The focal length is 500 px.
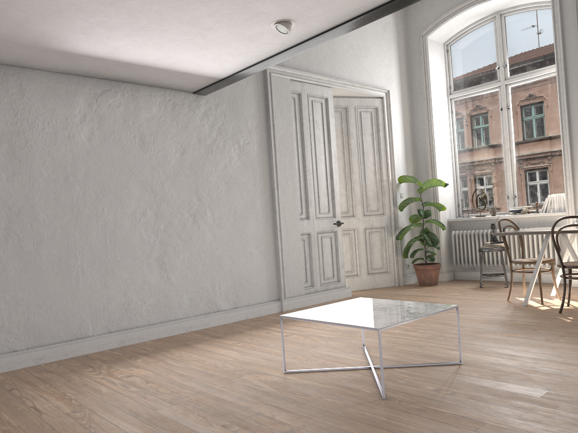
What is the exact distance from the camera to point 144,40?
3752mm

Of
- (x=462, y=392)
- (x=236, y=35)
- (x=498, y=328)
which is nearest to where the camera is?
(x=462, y=392)

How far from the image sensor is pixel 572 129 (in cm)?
620

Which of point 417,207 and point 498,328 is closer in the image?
point 498,328

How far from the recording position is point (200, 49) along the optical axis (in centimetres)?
403

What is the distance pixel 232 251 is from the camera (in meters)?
5.48

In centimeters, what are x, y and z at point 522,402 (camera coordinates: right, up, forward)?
(121, -94, 260)

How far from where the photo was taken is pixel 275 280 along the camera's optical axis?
586 cm

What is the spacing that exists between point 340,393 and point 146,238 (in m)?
2.66

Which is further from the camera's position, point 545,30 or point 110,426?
point 545,30

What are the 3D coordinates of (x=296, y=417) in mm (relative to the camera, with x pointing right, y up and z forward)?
(40, -1025, 2604)

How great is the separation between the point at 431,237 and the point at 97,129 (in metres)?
4.69

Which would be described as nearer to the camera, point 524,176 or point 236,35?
point 236,35

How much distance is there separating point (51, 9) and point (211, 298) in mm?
3095

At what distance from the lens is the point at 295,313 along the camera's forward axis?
3431mm

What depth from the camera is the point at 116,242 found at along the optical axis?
4.62m

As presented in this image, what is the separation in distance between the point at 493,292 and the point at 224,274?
3373 mm

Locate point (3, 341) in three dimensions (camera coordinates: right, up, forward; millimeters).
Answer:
(-2263, -957, 3969)

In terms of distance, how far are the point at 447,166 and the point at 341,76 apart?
7.63ft

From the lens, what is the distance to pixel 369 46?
729cm

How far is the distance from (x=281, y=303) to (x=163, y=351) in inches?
74.0

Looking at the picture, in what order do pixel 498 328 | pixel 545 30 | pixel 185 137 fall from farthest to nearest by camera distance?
pixel 545 30, pixel 185 137, pixel 498 328

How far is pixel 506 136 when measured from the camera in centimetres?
728
